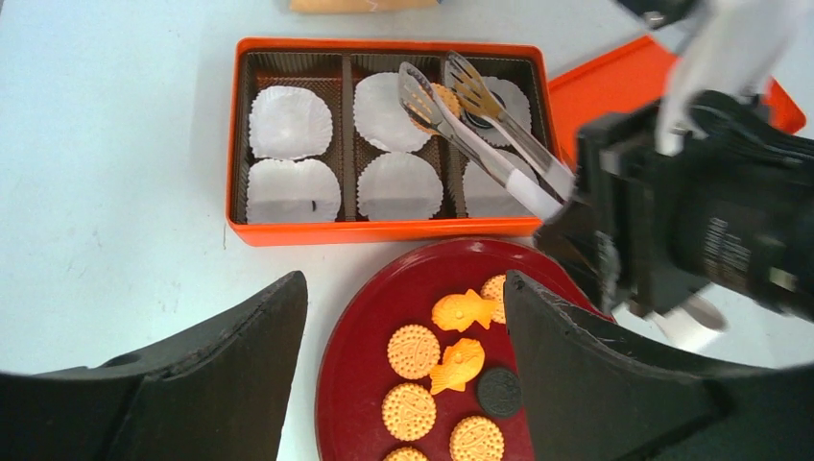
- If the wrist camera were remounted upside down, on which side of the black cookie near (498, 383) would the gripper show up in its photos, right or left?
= right
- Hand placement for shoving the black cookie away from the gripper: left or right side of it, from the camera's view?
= left
